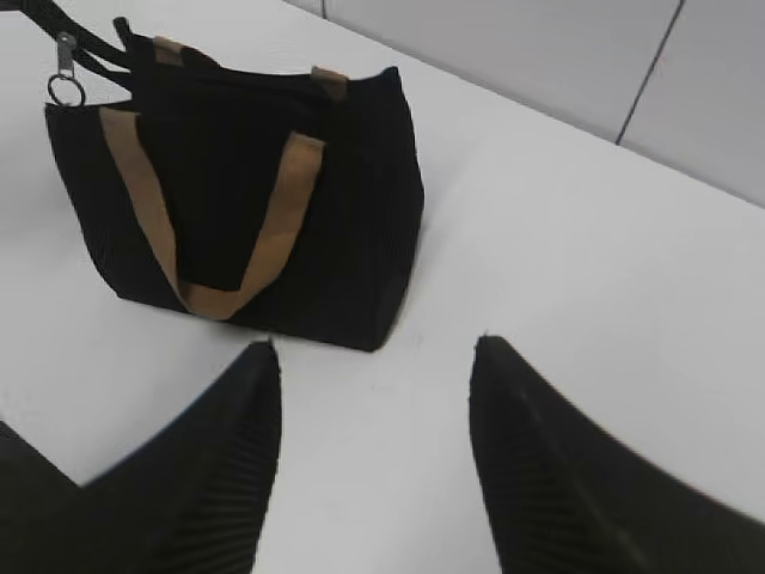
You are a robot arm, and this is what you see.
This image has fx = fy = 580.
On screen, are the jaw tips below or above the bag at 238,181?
Below.

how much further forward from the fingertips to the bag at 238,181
11.6 inches.

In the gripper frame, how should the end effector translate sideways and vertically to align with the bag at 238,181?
Left 3.6 inches, then down 1.6 inches.

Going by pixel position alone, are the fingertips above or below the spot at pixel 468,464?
Above.

